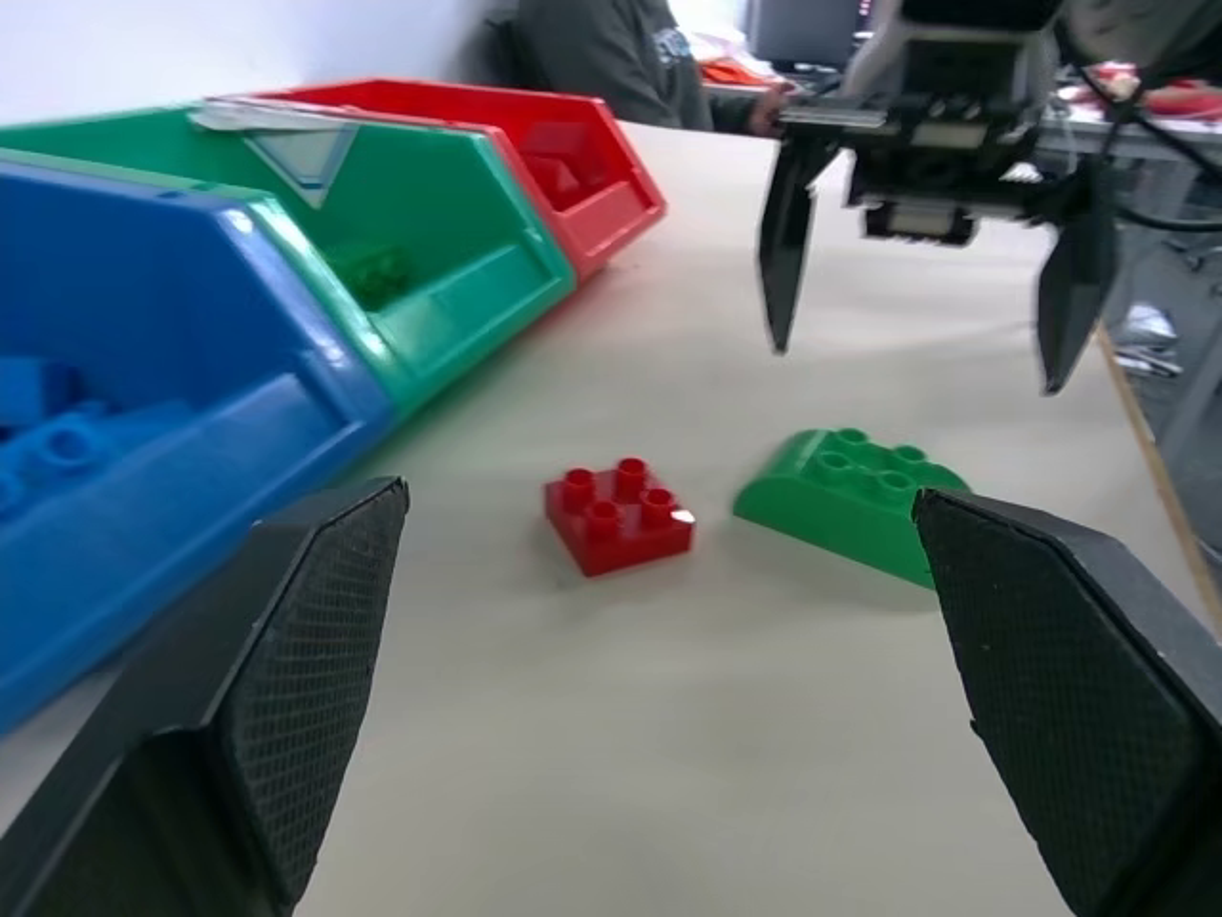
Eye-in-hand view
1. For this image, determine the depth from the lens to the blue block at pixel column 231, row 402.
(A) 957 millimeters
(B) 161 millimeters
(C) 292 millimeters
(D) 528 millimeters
B
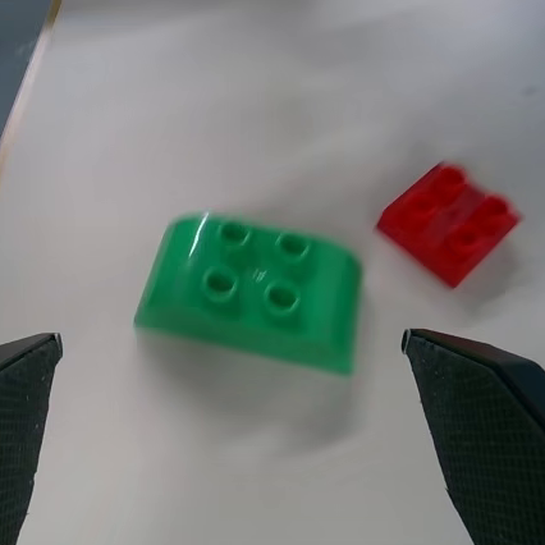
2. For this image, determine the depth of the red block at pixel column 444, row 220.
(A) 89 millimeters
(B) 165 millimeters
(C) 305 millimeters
B
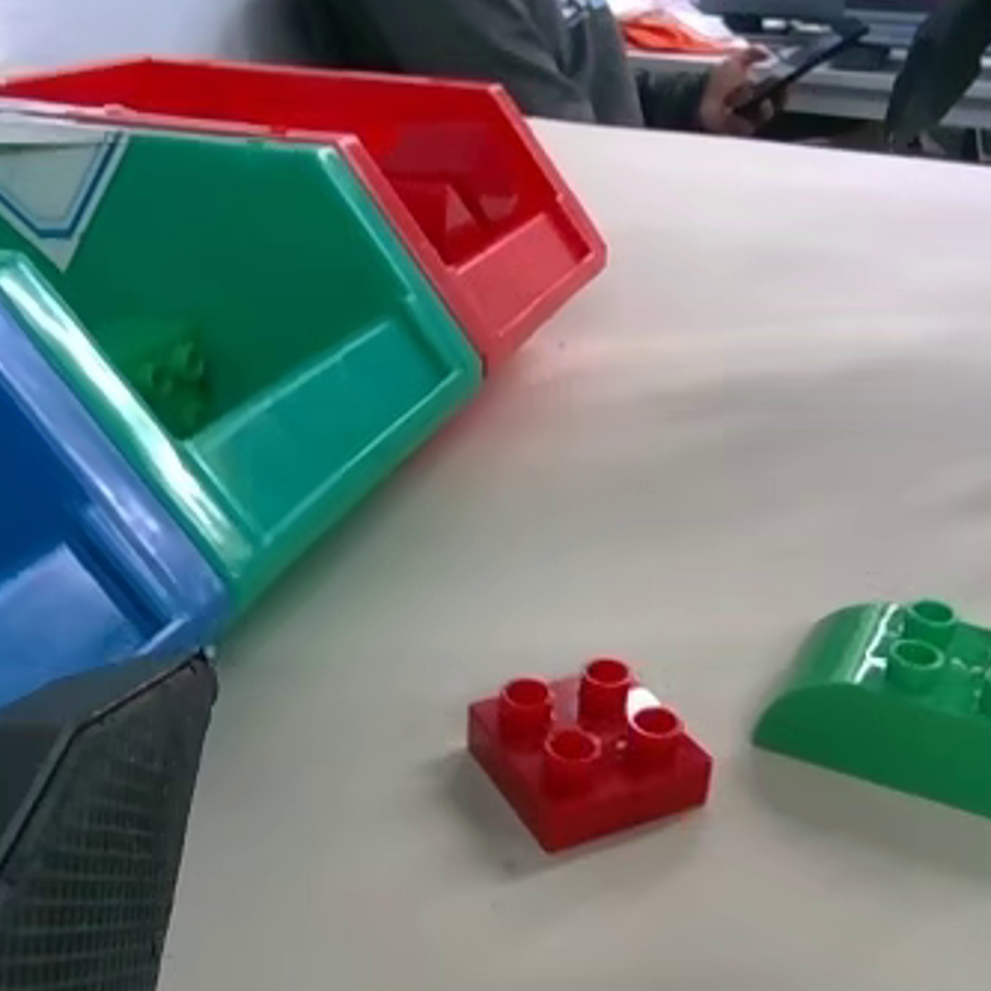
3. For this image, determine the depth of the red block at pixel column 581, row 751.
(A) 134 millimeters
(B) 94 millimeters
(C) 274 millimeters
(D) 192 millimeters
D
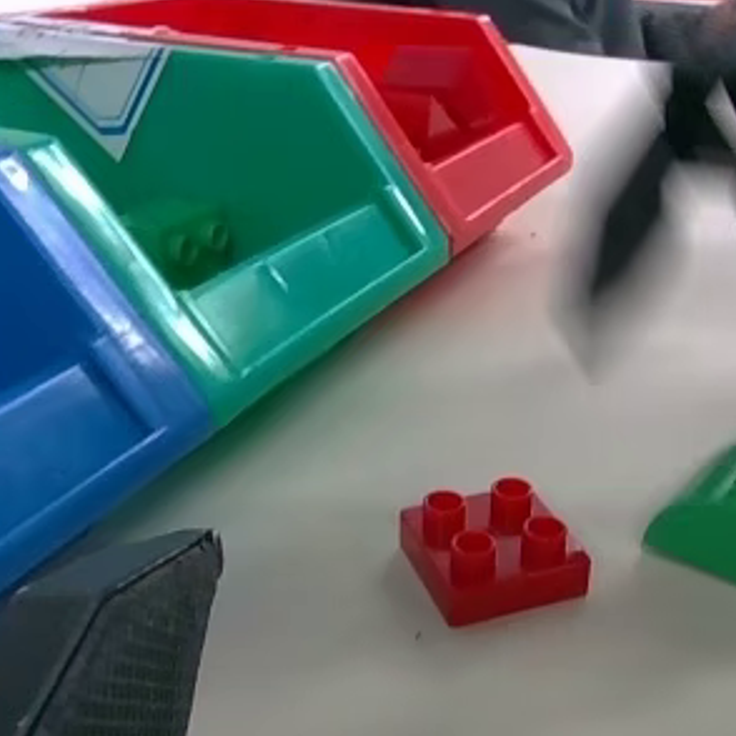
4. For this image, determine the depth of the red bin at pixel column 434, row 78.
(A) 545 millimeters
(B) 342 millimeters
B
